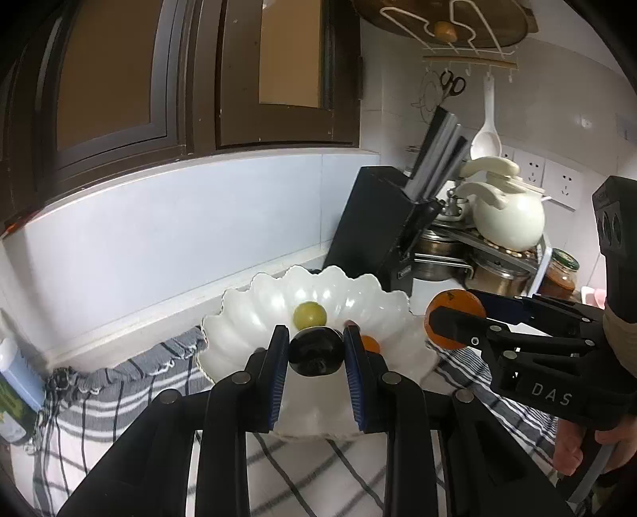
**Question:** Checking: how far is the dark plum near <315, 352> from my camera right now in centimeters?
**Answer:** About 11.3 cm.

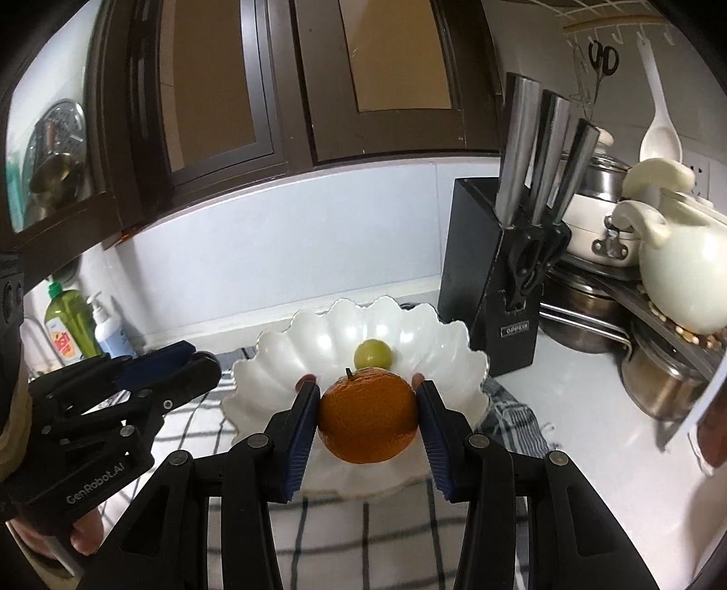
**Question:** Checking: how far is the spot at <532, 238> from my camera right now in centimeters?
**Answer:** About 20.3 cm.

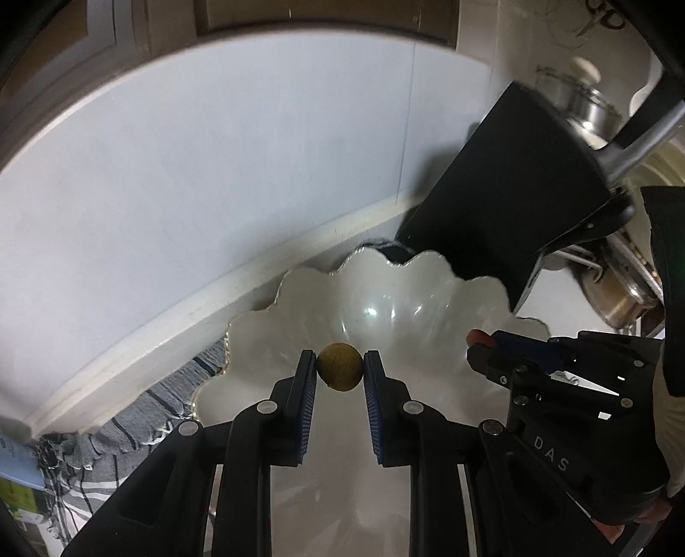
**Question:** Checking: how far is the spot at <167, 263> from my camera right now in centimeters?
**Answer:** About 17.4 cm.

